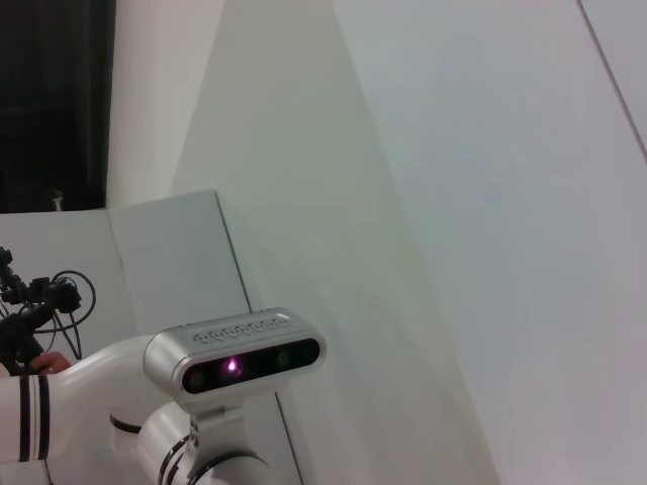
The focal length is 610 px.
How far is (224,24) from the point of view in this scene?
191.4cm

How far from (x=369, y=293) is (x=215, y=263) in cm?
103.2

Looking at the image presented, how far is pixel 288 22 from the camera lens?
1.528 metres

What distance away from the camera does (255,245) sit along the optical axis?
2.016m

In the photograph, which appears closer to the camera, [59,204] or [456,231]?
[456,231]

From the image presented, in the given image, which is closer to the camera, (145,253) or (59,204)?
(145,253)

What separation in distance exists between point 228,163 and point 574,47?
1.612 metres

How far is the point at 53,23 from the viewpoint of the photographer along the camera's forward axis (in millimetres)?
3656

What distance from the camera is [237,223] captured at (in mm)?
2148

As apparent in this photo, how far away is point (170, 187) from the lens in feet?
9.321

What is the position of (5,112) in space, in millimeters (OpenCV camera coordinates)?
(-2285, -927, 4351)

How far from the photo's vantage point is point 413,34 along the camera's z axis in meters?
0.823

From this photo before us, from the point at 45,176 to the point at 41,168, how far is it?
0.230ft

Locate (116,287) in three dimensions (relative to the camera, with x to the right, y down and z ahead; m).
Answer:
(-0.733, 0.149, 2.115)

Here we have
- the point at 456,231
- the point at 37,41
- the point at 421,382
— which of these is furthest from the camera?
the point at 37,41

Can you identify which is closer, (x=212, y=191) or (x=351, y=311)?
(x=351, y=311)

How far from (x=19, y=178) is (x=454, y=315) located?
4.924 meters

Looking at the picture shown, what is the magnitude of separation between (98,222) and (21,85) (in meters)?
2.487

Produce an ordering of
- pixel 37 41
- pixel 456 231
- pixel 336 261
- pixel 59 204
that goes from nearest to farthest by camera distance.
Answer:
pixel 456 231, pixel 336 261, pixel 37 41, pixel 59 204

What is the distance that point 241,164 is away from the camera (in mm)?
2000

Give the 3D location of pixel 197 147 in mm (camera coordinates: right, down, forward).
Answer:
(-516, -378, 2387)

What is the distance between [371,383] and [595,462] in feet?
2.553

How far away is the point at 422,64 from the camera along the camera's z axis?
818mm
